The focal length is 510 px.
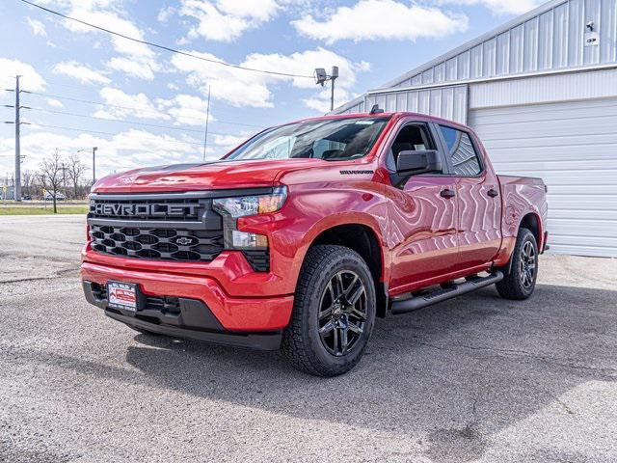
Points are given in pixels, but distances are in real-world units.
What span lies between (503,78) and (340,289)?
9.43 metres

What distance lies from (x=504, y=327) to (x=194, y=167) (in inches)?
124

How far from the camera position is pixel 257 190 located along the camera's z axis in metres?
2.91

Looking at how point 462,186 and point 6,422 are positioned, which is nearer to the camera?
point 6,422

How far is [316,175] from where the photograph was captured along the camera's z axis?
317 centimetres

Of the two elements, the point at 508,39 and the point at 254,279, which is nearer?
the point at 254,279

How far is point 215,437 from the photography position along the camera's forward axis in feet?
8.02

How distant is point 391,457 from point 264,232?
4.30ft

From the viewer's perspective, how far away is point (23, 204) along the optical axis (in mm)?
53250

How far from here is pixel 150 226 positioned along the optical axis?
123 inches

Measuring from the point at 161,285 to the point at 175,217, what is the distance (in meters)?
0.41

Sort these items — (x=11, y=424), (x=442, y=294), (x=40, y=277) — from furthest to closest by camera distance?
(x=40, y=277)
(x=442, y=294)
(x=11, y=424)

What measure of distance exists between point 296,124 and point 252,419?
9.54ft

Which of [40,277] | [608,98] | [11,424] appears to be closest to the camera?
[11,424]

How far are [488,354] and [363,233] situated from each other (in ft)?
4.37

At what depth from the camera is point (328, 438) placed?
244 centimetres

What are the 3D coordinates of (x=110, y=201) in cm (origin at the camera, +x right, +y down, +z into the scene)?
(-133, -20, 345)

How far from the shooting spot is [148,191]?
3172 millimetres

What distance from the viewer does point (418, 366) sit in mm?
3531

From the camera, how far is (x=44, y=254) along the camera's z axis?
9266 mm

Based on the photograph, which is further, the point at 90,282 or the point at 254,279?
the point at 90,282

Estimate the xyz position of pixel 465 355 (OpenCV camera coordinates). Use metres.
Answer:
(1.16, 0.92, 3.80)

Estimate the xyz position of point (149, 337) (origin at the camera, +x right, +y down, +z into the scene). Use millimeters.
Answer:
(-1264, 841, 4086)
